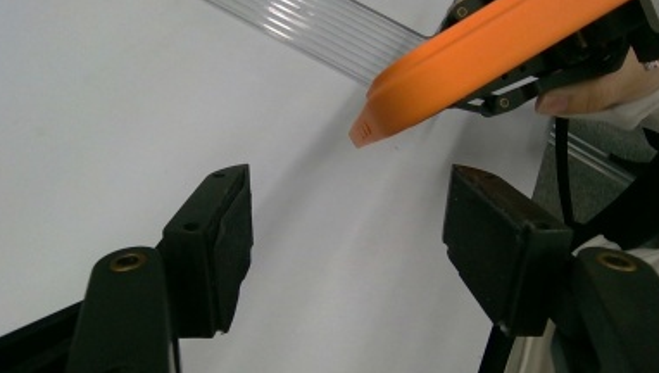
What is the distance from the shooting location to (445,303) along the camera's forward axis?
27.0 centimetres

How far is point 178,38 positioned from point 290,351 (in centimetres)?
27.9

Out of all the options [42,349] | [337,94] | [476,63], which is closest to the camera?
[42,349]

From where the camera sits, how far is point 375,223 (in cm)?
28.8

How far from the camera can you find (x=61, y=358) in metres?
0.062

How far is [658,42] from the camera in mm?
156

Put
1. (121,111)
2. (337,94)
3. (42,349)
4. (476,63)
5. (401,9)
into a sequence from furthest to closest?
(401,9) > (337,94) > (121,111) > (476,63) > (42,349)

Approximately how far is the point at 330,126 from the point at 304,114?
0.025m

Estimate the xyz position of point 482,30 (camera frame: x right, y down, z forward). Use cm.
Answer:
(3.7, -3.8, 9.1)

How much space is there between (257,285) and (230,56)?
0.676 feet

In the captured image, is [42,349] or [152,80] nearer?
[42,349]

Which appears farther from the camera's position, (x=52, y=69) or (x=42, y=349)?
(x=52, y=69)

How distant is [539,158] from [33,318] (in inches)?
16.03

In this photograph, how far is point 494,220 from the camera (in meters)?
0.084

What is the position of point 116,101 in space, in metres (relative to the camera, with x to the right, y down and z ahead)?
(-0.169, -0.068, 0.296)

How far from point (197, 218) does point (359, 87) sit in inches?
11.45

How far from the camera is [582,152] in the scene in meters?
1.279

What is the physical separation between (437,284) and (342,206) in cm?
9.1

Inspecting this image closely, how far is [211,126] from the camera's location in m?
0.300

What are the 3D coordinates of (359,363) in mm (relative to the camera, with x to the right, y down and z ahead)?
(20, 115, 241)

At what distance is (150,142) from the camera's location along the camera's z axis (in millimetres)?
286

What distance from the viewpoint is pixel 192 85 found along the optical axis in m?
0.315
